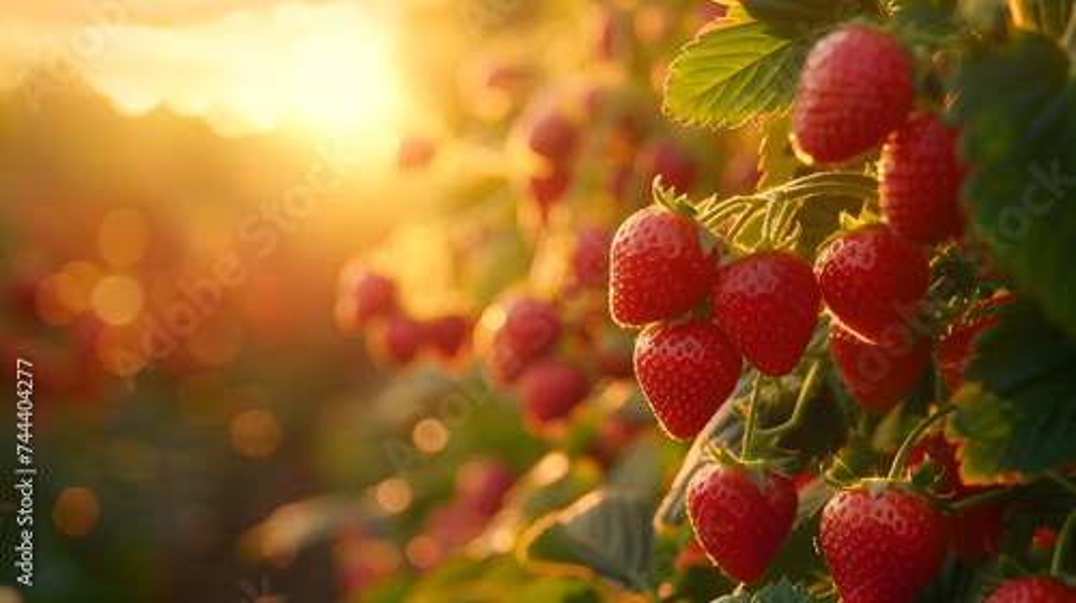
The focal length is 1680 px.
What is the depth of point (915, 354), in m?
0.453
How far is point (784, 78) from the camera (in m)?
0.462
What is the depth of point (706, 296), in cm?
47.3
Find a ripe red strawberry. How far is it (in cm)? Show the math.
Position in the image: (851, 95)
Edges: (808, 162), (889, 37)
Size in the image = √((889 − 808)² + (162 − 37)²) = 149 px
True size ≈ 3.6 cm
Depth = focal length × true size / size in the image = 1680 × 3.6 / 149 = 40.6 cm
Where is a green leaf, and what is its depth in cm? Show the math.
Position in the image: (737, 74)
Edges: (663, 106), (820, 33)
Size in the image = √((820 − 663)² + (106 − 33)²) = 173 px
True size ≈ 4.8 cm
Depth = focal length × true size / size in the image = 1680 × 4.8 / 173 = 46.6 cm
